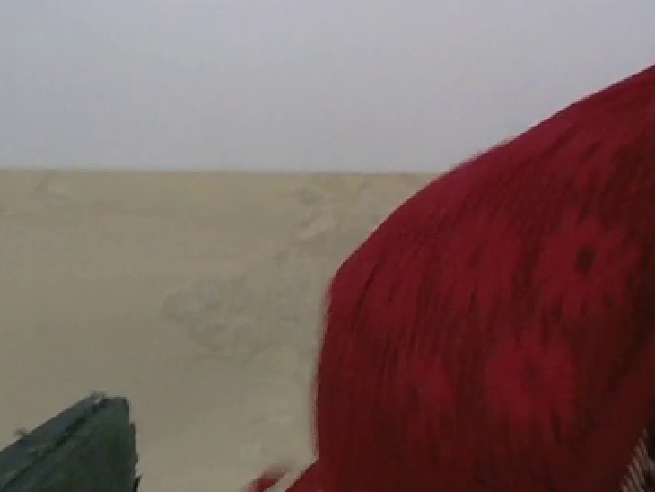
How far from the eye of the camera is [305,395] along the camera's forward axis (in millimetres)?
485

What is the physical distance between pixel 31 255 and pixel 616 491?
1.663 feet

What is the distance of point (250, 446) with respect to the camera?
445mm

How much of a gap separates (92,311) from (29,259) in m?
0.068

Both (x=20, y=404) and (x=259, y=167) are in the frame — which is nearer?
(x=20, y=404)

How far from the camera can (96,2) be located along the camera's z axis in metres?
0.532

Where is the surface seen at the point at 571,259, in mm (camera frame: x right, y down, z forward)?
(33, 2, 93)

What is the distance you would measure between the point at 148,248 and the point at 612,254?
50.7 cm

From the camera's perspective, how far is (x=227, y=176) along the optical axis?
665mm

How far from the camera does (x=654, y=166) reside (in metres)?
0.087

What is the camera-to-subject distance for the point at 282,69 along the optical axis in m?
0.618

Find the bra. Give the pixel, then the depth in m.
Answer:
(569, 356), 0.093 m

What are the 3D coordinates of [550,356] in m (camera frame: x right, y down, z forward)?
(0.030, 0.015, 0.095)

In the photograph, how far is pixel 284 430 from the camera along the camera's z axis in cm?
46.0

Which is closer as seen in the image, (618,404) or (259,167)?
(618,404)

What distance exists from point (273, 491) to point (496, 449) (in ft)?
1.144

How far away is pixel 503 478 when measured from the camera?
0.100 meters

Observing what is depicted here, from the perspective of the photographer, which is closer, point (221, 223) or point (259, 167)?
point (221, 223)
